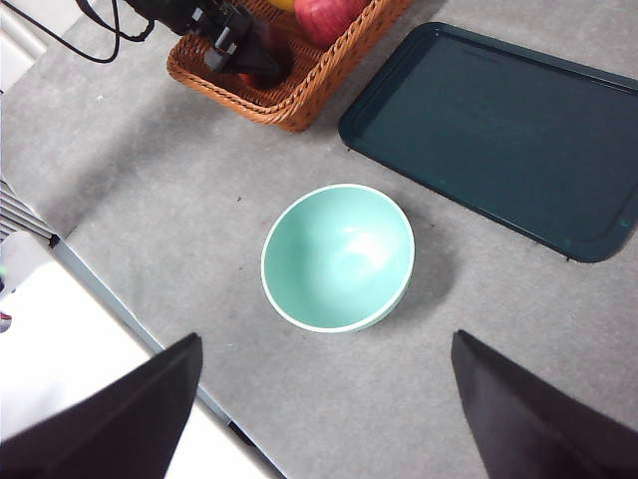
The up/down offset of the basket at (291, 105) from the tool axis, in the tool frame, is four centimetres up.
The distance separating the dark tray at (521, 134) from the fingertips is thirty-three centimetres.
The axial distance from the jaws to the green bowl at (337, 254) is twenty-six centimetres.
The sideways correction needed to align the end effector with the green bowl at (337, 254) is one centimetre right.
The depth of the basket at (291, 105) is forty-one centimetres.
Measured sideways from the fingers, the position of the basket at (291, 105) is three centimetres left.
